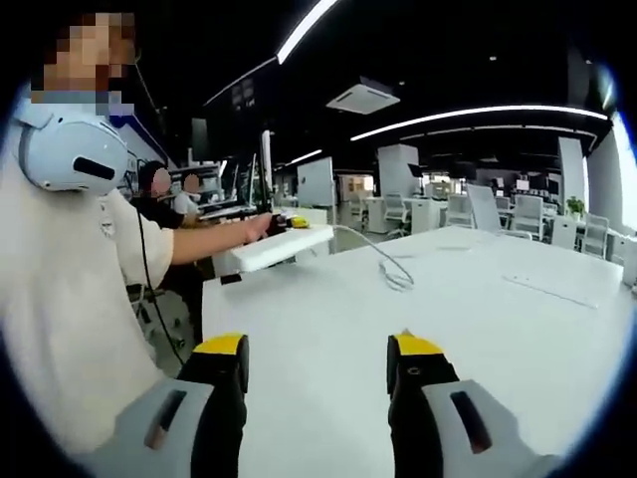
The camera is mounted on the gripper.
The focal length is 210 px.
Question: What distance is point (x=364, y=214) from the camera at? (Unit: m)
Answer: 4.69

Question: I'm trying to figure out if point (x=198, y=132) or point (x=227, y=356) is closer to the camera. Which?
Answer: point (x=227, y=356)

Question: Between point (x=156, y=142) and point (x=438, y=270), which is further from where the shot was taken?
Answer: point (x=156, y=142)

